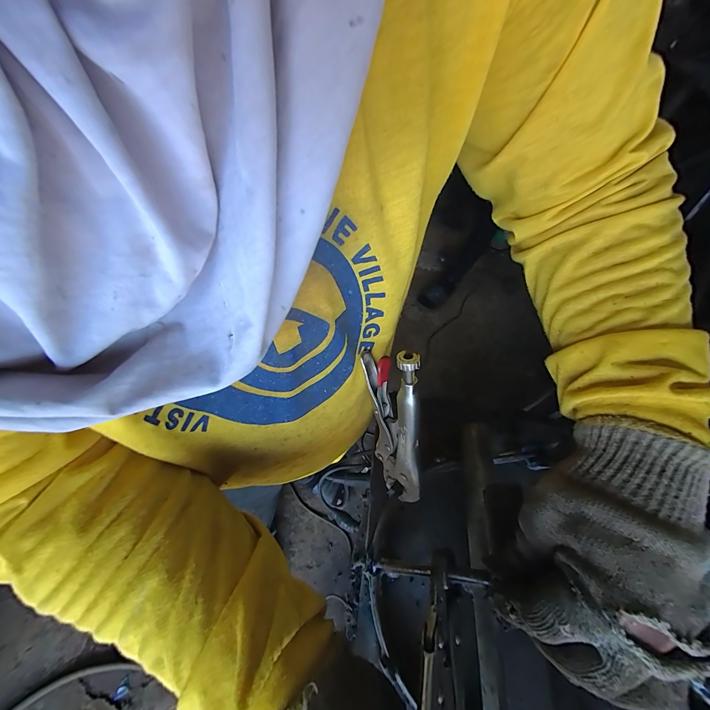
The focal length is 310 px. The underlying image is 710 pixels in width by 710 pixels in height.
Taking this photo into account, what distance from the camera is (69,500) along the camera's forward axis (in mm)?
175

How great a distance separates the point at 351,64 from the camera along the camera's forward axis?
0.343 feet

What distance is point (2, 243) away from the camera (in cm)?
9.5

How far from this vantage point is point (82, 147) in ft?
0.35

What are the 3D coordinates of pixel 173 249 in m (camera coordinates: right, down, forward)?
(-0.074, -0.043, 0.126)

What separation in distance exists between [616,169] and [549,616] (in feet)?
0.87

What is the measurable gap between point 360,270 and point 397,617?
0.30 m

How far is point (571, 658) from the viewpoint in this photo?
0.17 metres

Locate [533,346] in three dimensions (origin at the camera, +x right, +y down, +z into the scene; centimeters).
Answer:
(82.3, -4.1, 142.6)

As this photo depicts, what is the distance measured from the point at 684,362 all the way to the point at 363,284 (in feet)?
0.62

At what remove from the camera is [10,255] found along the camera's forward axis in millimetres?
97

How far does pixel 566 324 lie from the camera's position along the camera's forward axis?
0.22 metres

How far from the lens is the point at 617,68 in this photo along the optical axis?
168 mm

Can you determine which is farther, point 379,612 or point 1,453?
point 379,612

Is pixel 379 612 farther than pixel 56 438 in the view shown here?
Yes

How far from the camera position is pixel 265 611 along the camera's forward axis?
17.6cm

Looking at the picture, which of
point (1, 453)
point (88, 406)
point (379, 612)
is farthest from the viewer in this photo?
point (379, 612)

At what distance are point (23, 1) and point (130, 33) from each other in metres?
0.02

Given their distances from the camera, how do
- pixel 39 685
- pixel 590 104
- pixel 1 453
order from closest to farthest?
pixel 1 453, pixel 590 104, pixel 39 685

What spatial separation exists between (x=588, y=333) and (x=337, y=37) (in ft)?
0.69

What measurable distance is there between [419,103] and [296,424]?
0.681 feet

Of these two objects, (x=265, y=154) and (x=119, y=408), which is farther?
(x=119, y=408)

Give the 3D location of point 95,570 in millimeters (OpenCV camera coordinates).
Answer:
(-140, 116, 167)
